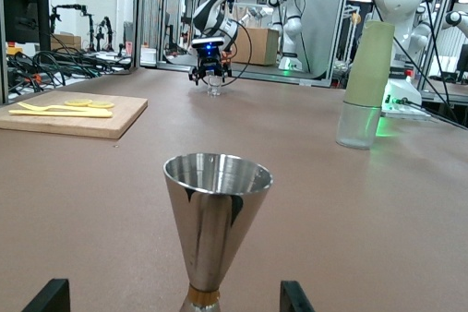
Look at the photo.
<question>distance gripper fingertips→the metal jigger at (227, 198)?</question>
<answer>5.9 cm</answer>
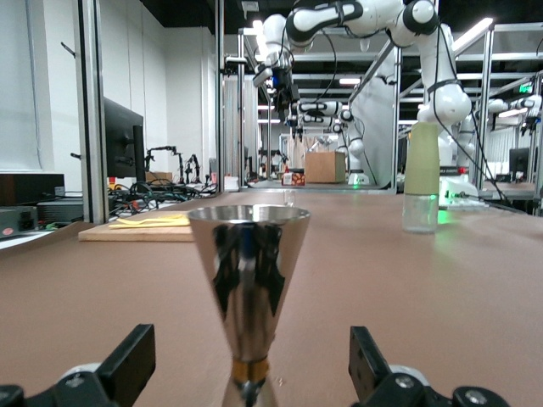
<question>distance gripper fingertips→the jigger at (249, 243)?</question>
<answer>5.6 cm</answer>
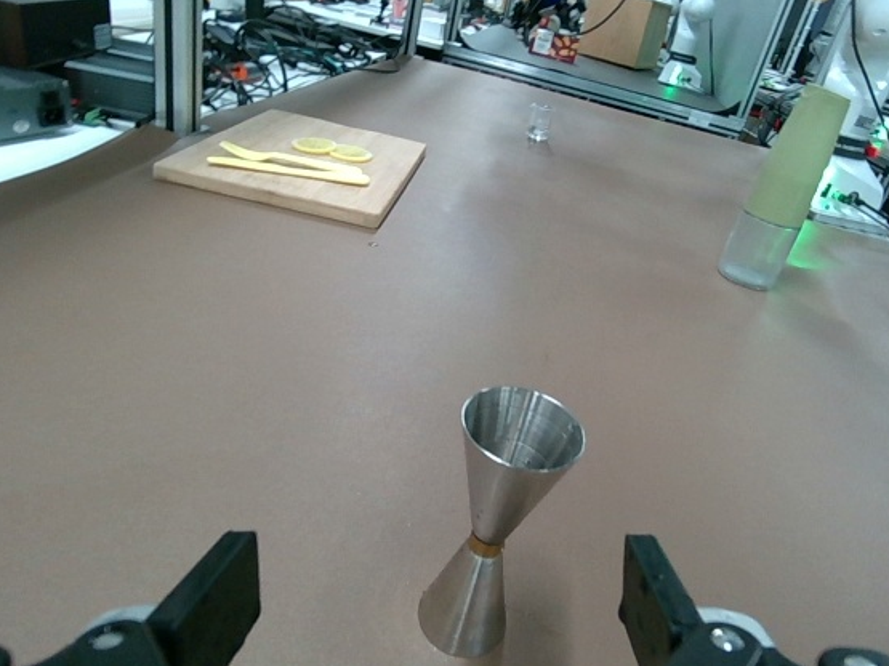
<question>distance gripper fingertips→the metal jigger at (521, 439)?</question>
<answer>8.8 cm</answer>
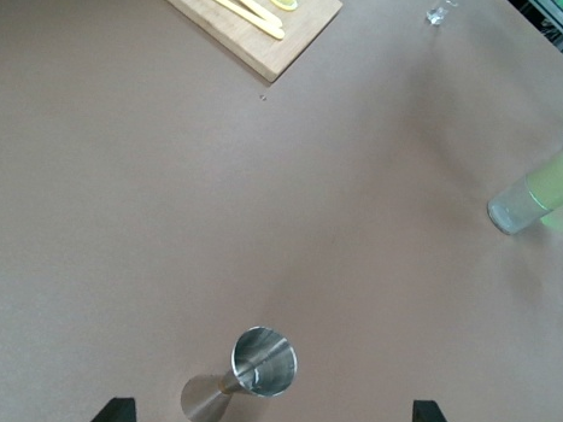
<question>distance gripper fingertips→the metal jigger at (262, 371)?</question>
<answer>16.7 cm</answer>
